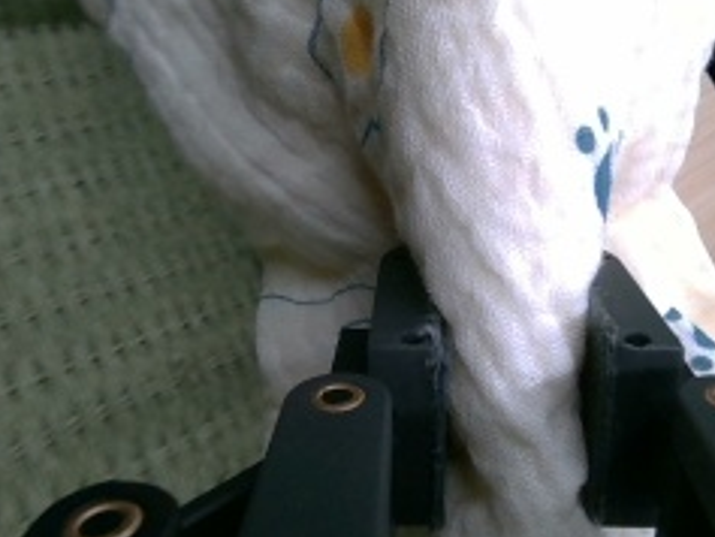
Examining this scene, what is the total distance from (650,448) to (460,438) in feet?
0.083

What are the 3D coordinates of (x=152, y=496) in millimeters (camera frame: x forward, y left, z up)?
(63, 19, -21)

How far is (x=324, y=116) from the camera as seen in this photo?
0.345 feet

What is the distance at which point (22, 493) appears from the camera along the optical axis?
0.841 feet

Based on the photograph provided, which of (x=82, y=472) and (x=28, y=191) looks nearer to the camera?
(x=82, y=472)

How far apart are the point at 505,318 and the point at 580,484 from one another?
2.5cm

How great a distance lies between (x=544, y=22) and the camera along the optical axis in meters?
0.075

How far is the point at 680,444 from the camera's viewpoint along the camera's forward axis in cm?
6.8

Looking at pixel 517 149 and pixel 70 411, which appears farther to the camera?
pixel 70 411

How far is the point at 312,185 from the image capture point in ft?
0.378

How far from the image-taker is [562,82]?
0.252ft

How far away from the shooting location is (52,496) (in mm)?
260

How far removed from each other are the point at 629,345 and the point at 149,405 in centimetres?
24.7

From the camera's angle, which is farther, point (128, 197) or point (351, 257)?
point (128, 197)

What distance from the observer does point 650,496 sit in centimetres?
7.8

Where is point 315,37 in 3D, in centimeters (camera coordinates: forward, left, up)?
(9.7, 0.6, 3.4)

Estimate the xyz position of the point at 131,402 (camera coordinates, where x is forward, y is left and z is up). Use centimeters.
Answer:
(28.2, 9.1, -5.5)

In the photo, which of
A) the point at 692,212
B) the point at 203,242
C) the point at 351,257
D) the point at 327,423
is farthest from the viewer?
the point at 692,212

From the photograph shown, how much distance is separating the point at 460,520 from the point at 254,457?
0.714 ft

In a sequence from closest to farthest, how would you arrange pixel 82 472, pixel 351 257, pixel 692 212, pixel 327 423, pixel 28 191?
pixel 327 423 < pixel 351 257 < pixel 82 472 < pixel 28 191 < pixel 692 212

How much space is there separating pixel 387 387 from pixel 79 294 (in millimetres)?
241

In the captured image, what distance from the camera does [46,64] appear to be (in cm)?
31.5

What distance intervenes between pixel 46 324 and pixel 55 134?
8.7 centimetres
